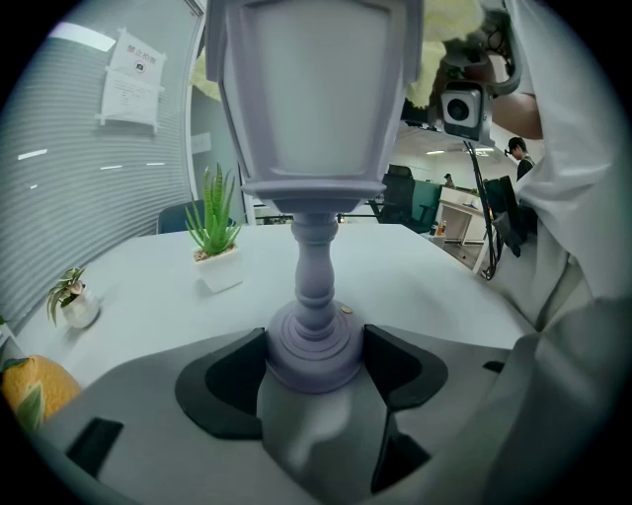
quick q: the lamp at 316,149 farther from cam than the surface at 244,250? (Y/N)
N

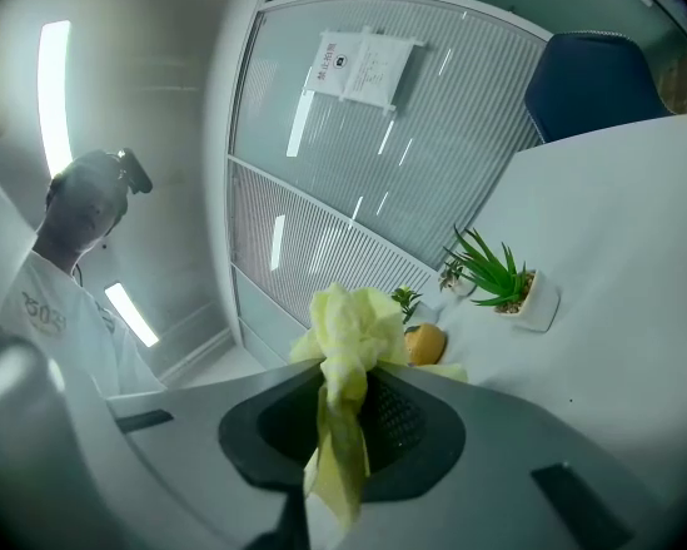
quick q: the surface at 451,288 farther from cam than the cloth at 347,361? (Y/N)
Y

